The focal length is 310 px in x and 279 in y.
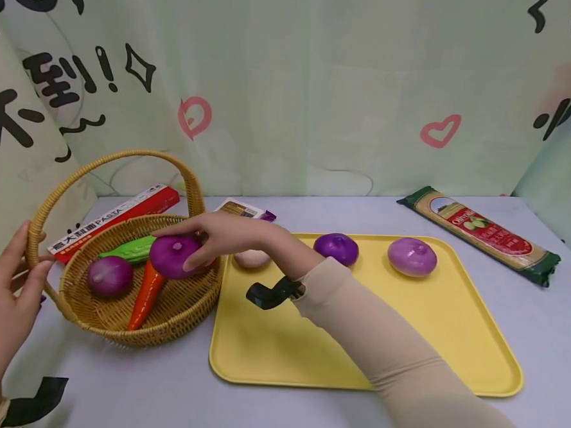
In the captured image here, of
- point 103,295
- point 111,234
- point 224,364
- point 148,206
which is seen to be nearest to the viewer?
point 224,364

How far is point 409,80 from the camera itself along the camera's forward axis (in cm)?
58.0

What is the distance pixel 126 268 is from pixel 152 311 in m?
0.091

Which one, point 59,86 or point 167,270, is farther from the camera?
point 59,86

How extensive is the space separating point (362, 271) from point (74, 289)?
1.618 ft

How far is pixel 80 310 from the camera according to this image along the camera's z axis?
456 mm

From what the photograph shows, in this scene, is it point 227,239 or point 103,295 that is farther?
point 103,295

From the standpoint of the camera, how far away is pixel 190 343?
18.50 inches

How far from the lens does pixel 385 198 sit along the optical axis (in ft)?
2.494

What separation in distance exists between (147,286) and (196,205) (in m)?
0.169

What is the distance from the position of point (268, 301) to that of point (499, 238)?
1.634 ft

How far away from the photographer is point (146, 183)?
2.350 ft

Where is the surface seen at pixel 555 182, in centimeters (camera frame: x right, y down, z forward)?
(55.2, -7.2, 69.2)

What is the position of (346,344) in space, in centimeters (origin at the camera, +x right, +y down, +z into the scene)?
(6.4, 15.4, 34.4)

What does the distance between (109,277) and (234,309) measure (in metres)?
0.210

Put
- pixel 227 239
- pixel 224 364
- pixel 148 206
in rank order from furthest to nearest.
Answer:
pixel 148 206
pixel 224 364
pixel 227 239

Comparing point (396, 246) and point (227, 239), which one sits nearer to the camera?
point (227, 239)

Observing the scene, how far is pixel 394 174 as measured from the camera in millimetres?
731

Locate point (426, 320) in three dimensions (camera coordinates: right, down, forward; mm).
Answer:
(223, 188, 526)

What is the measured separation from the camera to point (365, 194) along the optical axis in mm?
763

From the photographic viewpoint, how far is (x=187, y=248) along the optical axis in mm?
400

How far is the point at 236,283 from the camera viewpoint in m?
0.550

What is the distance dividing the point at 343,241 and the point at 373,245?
0.086m
